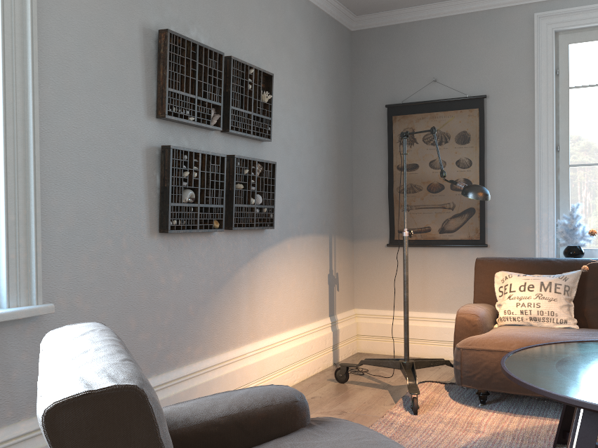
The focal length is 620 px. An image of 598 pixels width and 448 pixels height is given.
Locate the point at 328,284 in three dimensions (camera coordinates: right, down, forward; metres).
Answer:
(0.22, 0.46, 4.69)

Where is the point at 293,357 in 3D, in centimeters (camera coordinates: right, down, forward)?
(-4, 88, 408)

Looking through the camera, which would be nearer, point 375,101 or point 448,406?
point 448,406

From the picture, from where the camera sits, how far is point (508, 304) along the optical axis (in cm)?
378

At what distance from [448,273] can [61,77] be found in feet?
10.7

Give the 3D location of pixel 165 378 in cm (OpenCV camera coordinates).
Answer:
(-64, 74, 297)

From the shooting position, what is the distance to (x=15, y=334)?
2.26m

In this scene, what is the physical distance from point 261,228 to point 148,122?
1.05 m

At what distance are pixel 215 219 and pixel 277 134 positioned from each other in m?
0.97

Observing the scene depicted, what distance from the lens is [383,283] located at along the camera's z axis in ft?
16.5

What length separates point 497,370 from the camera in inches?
131

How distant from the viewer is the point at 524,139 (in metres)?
4.53

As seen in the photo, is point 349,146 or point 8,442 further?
point 349,146

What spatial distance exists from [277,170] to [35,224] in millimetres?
1930

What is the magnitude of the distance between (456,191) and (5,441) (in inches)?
139

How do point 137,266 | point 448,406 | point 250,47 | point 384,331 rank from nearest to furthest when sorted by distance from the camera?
1. point 137,266
2. point 448,406
3. point 250,47
4. point 384,331

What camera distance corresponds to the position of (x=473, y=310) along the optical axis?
3630 mm

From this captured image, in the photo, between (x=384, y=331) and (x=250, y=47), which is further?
(x=384, y=331)

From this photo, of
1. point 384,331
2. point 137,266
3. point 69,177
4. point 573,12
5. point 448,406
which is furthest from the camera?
point 384,331

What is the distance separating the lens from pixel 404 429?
309 centimetres

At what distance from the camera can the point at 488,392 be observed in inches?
137

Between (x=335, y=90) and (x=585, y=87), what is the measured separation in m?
1.81

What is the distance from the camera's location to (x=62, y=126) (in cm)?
247
